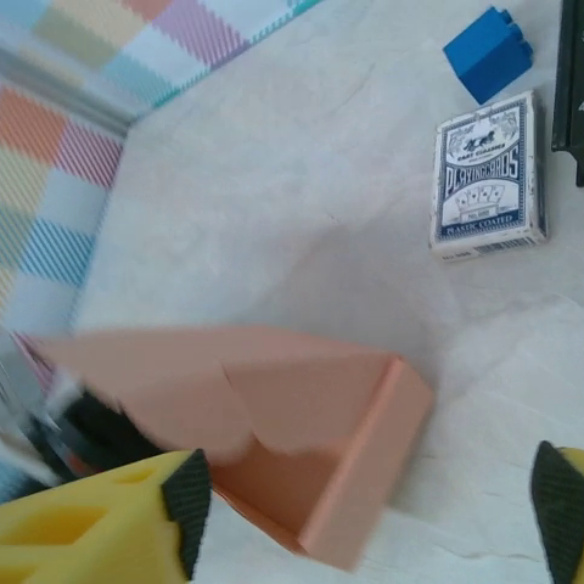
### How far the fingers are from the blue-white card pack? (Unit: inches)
The blue-white card pack is 8.2 inches away.

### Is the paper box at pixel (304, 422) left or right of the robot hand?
Left for the paper box at pixel (304, 422).

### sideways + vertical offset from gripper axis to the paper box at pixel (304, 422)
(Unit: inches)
It's 1.1 inches left and 2.8 inches down.

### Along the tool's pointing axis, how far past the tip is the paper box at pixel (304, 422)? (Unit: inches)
3.7 inches more.

